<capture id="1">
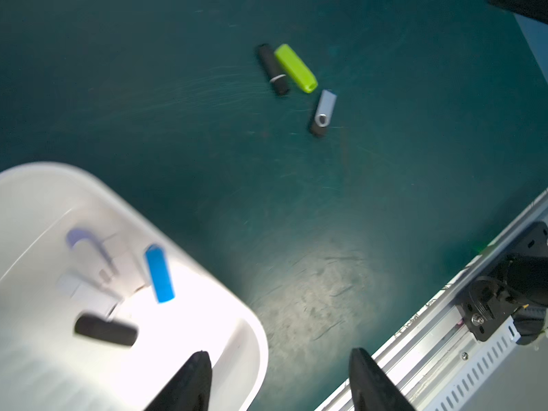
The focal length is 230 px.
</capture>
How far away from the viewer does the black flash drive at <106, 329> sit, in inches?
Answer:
8.7 inches
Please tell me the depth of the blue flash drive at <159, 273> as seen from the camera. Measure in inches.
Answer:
9.1 inches
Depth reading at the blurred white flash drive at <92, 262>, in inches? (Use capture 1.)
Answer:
8.9 inches
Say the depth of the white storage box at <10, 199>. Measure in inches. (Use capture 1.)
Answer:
6.9 inches
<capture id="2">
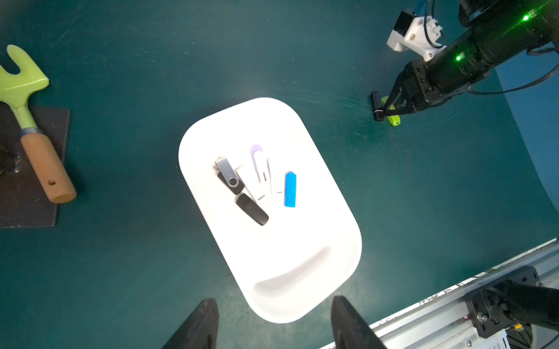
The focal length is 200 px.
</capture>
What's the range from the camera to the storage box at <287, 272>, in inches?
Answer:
11.0 inches
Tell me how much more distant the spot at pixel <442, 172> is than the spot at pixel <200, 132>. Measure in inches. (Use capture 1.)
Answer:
2.3 inches
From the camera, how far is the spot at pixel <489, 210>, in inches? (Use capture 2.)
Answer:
15.9 inches
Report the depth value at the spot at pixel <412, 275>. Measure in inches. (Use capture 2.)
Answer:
13.2 inches
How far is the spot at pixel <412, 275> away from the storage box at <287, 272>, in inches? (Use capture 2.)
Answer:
9.0 inches
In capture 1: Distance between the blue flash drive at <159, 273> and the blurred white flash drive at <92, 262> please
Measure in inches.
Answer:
2.4 inches
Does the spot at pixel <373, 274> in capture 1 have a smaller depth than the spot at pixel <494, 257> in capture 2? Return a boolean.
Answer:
true
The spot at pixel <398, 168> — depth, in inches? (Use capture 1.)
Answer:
11.9 inches
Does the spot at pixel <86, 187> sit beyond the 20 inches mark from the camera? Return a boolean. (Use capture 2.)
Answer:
false
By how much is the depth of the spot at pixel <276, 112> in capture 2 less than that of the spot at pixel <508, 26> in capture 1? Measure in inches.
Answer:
3.2 inches
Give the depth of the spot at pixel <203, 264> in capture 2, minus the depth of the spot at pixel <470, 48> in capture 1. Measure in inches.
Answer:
-3.3 inches
